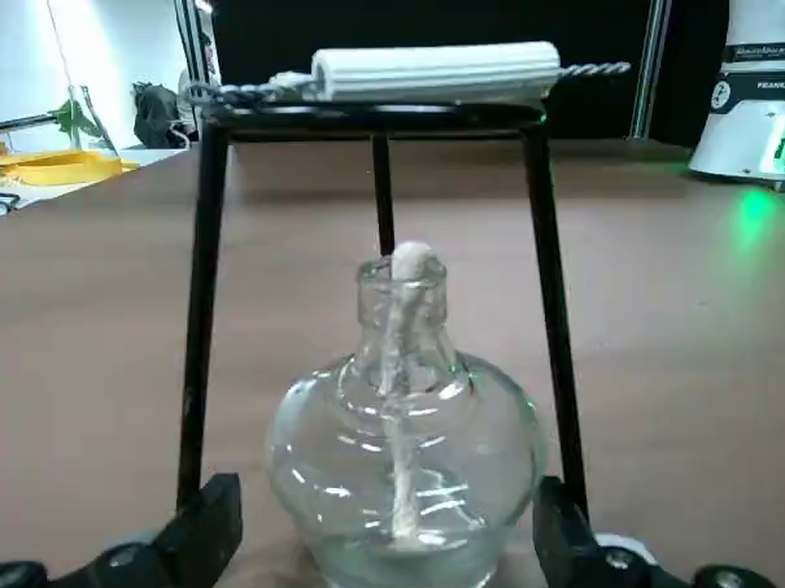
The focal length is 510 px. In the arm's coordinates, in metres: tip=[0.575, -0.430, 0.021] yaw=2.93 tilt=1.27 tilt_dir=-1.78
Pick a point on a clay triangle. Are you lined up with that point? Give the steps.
Clay triangle: at (436, 72)
Going straight down, the gripper lands at: (390, 482)
Error right in the image: about 0.016 m
Error up in the image: about -0.006 m (measured parallel to the ground, though from here the point appears above the landing spot)
Image right, in the arm's axes = (cos(yaw), sin(yaw)) = (cos(2.93), sin(2.93)) = (-0.978, 0.210)
Image up, in the arm's axes = (-sin(yaw), cos(yaw)) = (-0.210, -0.978)
Move = error right * image right + error up * image up = 0.016 * (-0.978, 0.210) + (-0.006) * (-0.210, -0.978) = (-0.014, 0.009) m
Goal = tip + move = (0.575, -0.430) + (-0.014, 0.009) = (0.561, -0.421) m
Distance to move = sqrt((-0.014)^2 + 0.009^2) = 0.017 m
Lined up (within 0.02 m)? 0.017 < 0.02, so yes
